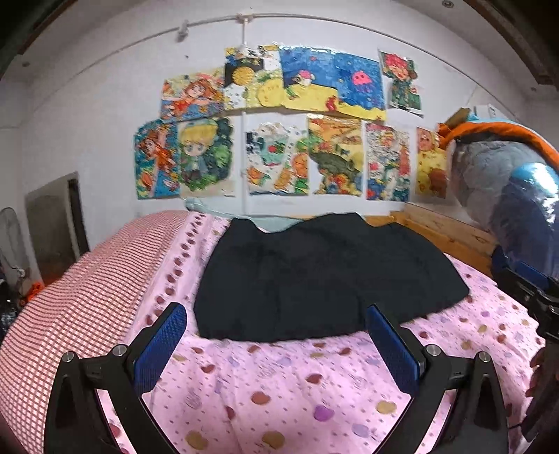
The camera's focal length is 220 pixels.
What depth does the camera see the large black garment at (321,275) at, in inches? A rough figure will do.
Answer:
13
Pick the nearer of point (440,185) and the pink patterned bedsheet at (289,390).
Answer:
pink patterned bedsheet at (289,390)
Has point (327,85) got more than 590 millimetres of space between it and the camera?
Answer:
yes
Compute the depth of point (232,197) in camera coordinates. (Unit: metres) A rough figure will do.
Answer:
0.91
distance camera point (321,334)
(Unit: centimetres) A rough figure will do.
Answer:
30
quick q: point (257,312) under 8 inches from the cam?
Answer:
no
